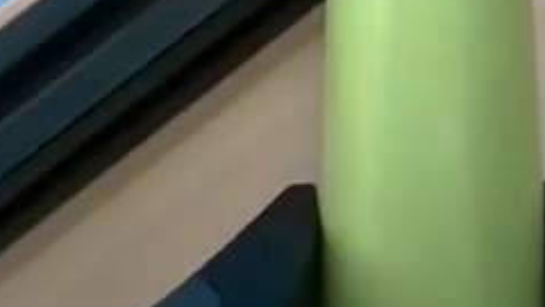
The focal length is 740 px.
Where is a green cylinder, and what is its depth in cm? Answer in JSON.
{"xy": [432, 205], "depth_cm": 8.4}
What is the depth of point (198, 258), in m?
0.107
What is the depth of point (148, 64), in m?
0.107
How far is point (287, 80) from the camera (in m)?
0.112
